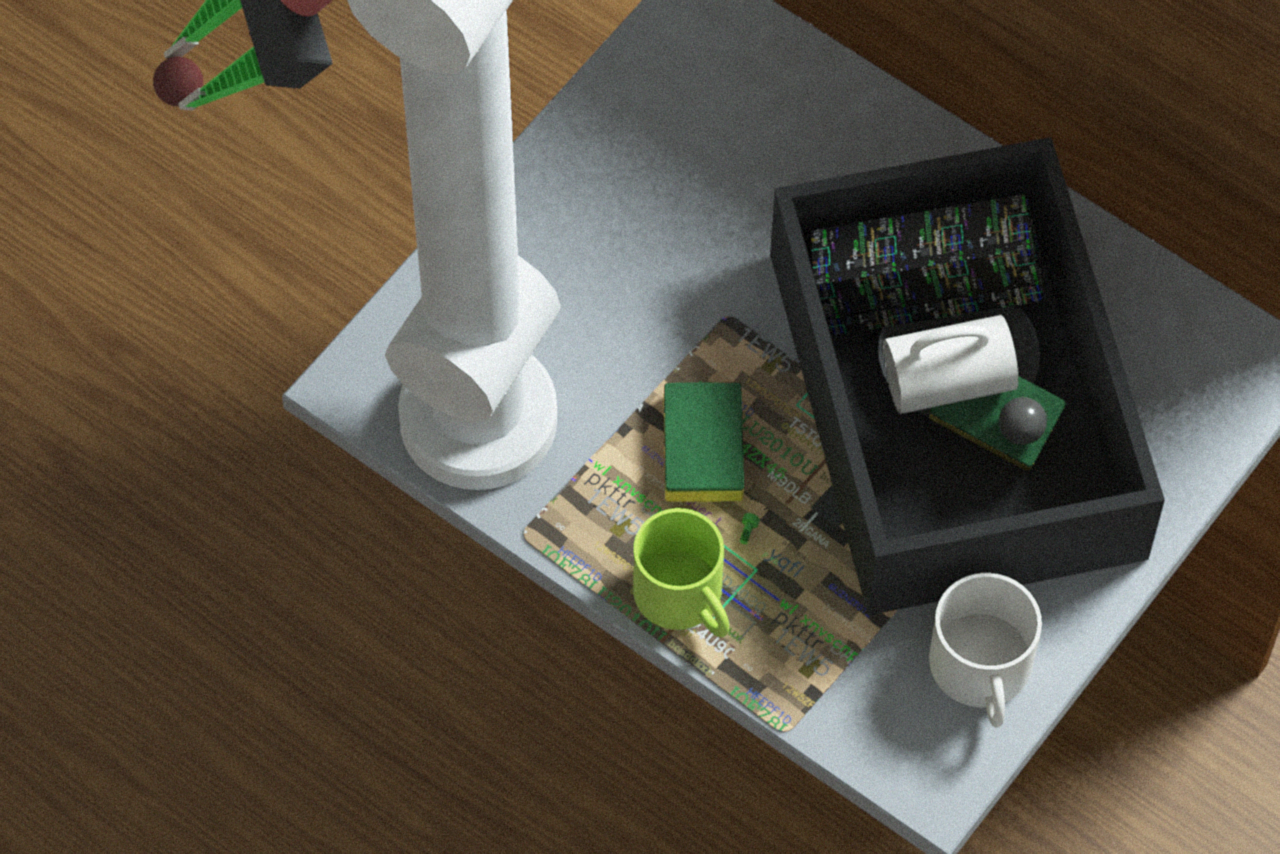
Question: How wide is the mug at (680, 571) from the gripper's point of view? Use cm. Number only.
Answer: 8

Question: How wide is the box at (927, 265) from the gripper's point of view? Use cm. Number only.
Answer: 10

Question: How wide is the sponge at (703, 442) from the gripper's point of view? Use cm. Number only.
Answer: 7

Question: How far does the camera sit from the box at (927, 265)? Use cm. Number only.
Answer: 364

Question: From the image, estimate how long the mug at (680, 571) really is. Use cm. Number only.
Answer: 11

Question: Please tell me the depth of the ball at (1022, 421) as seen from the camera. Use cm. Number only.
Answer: 358

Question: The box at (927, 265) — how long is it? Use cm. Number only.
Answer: 20

